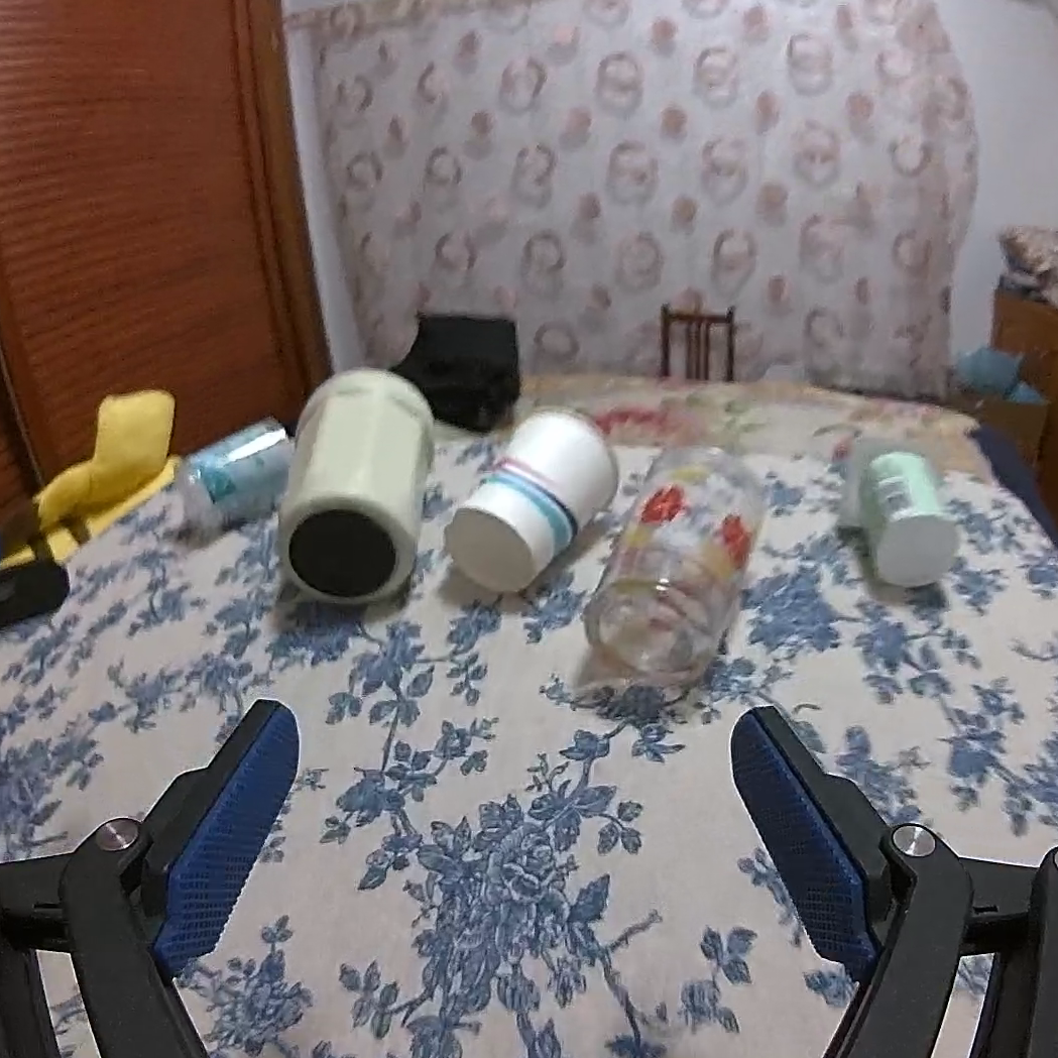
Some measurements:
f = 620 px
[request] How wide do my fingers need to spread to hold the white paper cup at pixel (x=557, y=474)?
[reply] Roughly 2.0 in.
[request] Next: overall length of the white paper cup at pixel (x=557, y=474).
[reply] around 4.0 in
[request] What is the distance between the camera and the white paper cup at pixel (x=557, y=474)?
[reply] The depth is 11.8 in.
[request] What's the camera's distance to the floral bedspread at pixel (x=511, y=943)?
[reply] The camera is 6.0 in from the floral bedspread at pixel (x=511, y=943).
